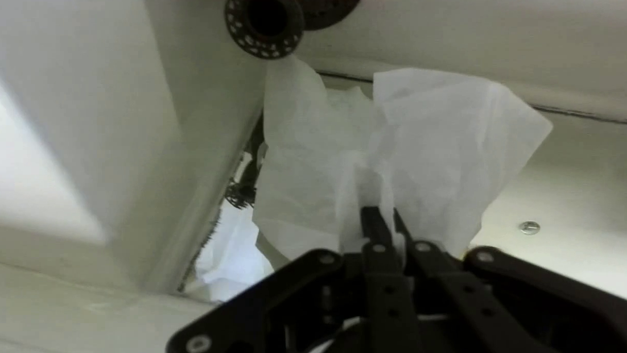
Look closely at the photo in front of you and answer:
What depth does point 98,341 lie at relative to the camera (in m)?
0.146

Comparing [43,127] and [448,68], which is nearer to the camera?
[43,127]

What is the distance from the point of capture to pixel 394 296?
0.309ft

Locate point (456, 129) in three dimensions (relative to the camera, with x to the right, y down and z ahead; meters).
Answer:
(0.062, -0.021, 0.166)

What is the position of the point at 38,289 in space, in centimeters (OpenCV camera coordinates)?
(-11.7, 4.8, 16.0)

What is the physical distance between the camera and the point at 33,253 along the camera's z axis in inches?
6.04

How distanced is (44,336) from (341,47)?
0.259 m

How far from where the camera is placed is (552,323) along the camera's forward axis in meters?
0.103

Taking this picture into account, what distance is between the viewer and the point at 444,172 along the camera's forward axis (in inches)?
6.39

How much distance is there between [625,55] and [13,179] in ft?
1.140

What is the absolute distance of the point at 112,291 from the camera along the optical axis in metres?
0.162

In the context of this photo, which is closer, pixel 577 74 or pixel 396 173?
pixel 396 173

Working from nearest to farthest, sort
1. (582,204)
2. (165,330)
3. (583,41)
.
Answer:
(165,330) → (583,41) → (582,204)

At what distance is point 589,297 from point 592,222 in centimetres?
32.9

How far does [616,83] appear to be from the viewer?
274 millimetres

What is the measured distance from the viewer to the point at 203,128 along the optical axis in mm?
229

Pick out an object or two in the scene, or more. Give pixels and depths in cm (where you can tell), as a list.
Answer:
- dark holder (266, 24): 20.3 cm
- mirror (231, 246)
- towel (435, 143): 16.5 cm

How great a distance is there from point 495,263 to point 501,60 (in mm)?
218
